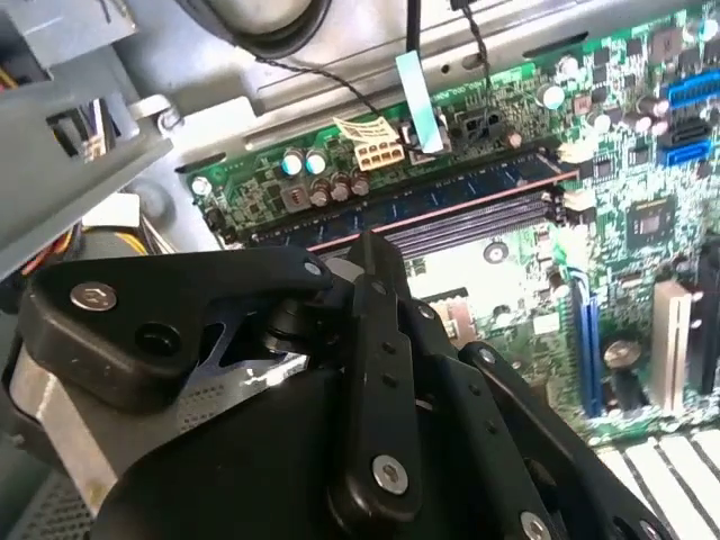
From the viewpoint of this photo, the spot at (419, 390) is 3.9 inches away.
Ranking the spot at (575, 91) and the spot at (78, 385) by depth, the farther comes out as the spot at (575, 91).
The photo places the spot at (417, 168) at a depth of 7.5 inches.
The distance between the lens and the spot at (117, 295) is 2.8 inches.
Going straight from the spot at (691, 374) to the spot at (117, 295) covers 11.4 inches.
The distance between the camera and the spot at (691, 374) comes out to 9.7 inches.
